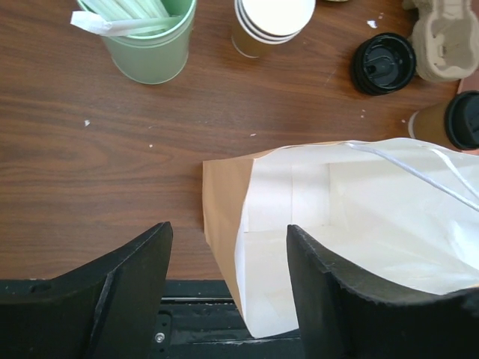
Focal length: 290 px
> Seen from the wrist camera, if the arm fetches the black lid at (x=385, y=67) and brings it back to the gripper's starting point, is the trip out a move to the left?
No
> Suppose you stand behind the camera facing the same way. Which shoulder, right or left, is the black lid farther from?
Left
